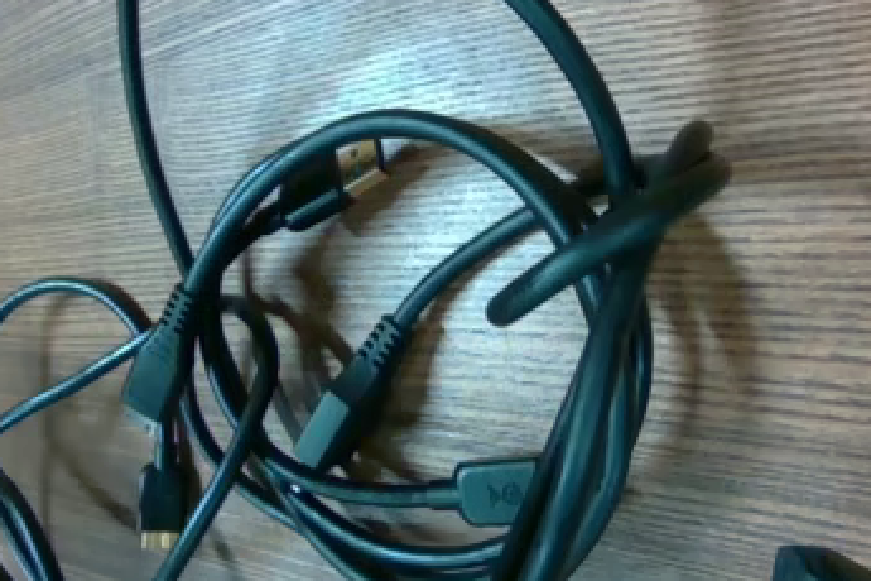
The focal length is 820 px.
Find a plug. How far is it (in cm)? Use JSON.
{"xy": [342, 423], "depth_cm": 21.2}
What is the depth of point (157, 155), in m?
0.249
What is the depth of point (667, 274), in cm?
17.4
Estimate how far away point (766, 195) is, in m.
0.161
